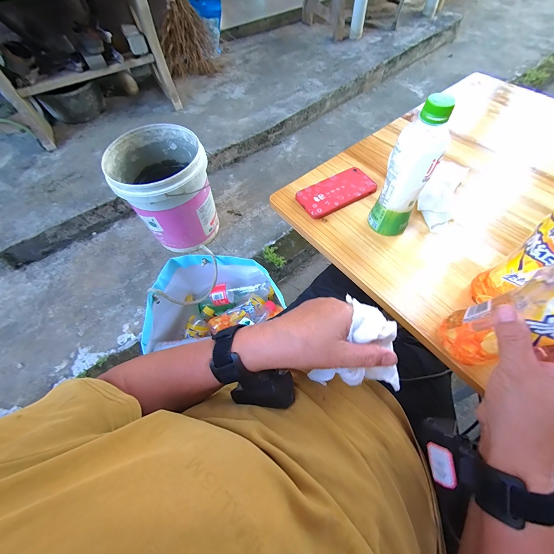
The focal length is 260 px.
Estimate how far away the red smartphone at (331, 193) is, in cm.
46.8
